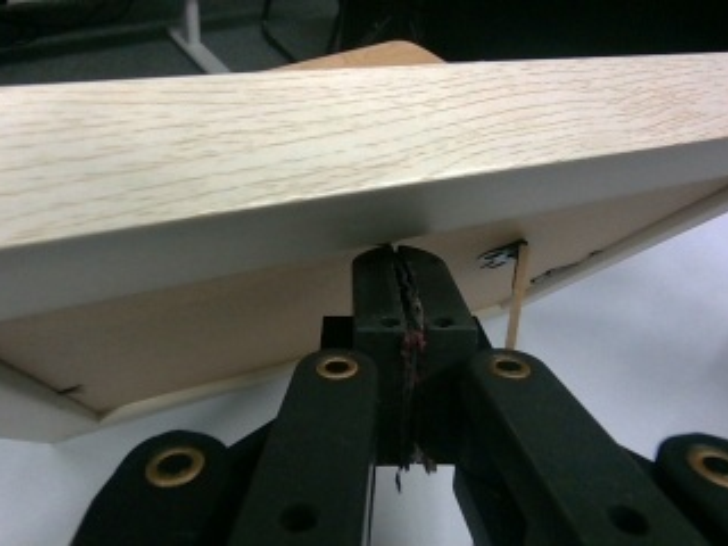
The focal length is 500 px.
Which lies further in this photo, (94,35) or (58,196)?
(94,35)

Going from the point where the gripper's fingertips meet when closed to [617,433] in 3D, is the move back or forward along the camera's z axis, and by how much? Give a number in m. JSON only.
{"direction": "forward", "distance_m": 0.150}

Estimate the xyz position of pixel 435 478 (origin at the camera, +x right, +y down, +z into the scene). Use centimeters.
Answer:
(3.3, 9.5, 22.8)

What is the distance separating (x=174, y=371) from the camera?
0.637 ft

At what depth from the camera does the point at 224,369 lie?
21.9 cm

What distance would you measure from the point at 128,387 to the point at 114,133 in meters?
0.153

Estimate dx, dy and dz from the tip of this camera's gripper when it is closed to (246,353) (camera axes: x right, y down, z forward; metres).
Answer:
(-0.056, 0.032, 0.096)

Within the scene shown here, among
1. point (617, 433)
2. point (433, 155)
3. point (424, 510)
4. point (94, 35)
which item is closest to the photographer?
point (433, 155)

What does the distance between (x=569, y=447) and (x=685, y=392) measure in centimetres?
28.6

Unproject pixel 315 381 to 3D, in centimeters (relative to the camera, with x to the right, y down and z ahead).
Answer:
(-0.7, 1.5, 6.8)

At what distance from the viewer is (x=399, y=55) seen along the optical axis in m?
0.559

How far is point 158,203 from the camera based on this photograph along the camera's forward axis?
2.57 inches

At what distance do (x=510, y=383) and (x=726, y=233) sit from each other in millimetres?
434

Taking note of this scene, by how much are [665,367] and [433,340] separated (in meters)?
0.280

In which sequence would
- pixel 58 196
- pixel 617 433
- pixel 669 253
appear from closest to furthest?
pixel 58 196
pixel 617 433
pixel 669 253

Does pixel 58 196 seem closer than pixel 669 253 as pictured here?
Yes

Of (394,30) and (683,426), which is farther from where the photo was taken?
(394,30)

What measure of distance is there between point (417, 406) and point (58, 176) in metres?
0.063

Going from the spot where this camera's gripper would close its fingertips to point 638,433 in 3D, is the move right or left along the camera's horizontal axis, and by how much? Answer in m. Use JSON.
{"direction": "right", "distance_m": 0.138}

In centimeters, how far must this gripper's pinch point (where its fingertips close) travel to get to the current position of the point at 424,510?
14.8

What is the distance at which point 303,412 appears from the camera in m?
0.061

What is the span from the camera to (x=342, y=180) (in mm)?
76

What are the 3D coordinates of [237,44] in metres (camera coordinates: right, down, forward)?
(-0.457, -0.825, 1.762)

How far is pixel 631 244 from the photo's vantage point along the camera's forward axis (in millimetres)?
247

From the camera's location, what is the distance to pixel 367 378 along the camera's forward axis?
0.068 meters

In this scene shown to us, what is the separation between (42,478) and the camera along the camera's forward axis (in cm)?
19.7
